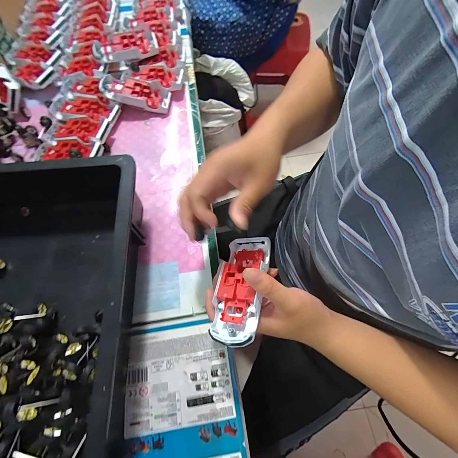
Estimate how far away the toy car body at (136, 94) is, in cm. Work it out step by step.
Edge pixels: (100, 82), (170, 103)
True size ≈ 14.9 cm
Apparent size = √((170 − 100)² + (103 − 82)²) = 73 px
Focal length ≈ 230 px
Depth = focal length × true size ÷ apparent size = 230 × 14.9 ÷ 73 = 46.9 cm
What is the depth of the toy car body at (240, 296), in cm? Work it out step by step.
Edge pixels: (249, 238), (228, 347)
True size ≈ 13.3 cm
Apparent size = √((249 − 228)² + (347 − 238)²) = 111 px
Depth = focal length × true size ÷ apparent size = 230 × 13.3 ÷ 111 = 27.6 cm
